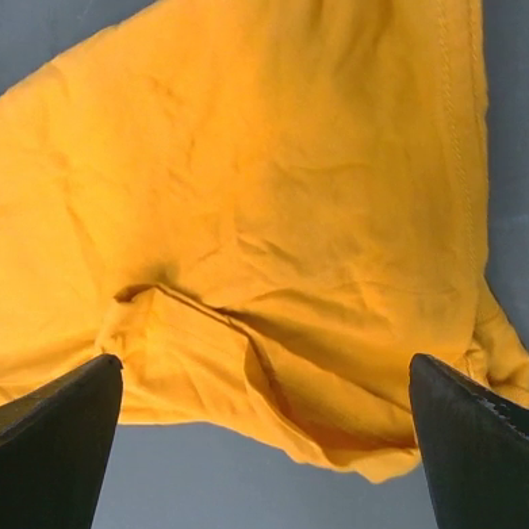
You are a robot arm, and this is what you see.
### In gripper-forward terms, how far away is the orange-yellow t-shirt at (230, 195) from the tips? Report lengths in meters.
0.084

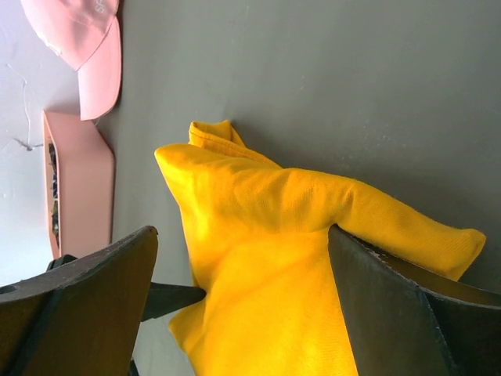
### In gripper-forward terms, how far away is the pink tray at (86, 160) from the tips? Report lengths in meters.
0.261

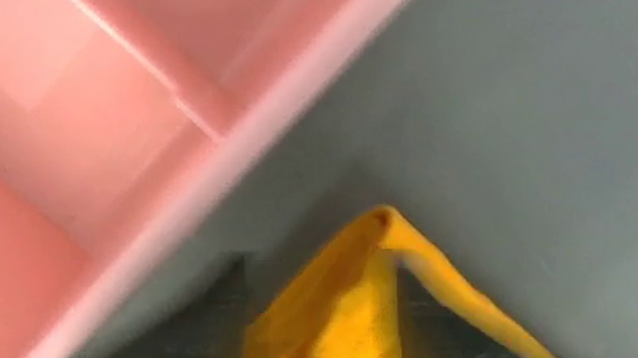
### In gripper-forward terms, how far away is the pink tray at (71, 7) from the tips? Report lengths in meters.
0.059

